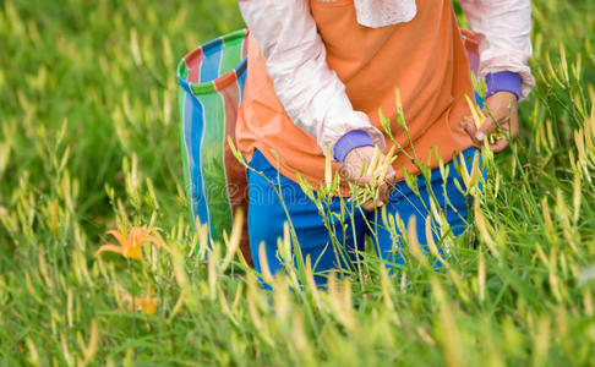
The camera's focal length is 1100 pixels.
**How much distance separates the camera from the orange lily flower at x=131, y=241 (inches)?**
76.9 in

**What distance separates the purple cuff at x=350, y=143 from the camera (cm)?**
193.3 cm

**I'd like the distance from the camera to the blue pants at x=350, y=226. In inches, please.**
85.9 in

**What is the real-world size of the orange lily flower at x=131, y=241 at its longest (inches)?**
4.7 in

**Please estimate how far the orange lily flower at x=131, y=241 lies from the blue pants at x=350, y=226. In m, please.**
0.461 m

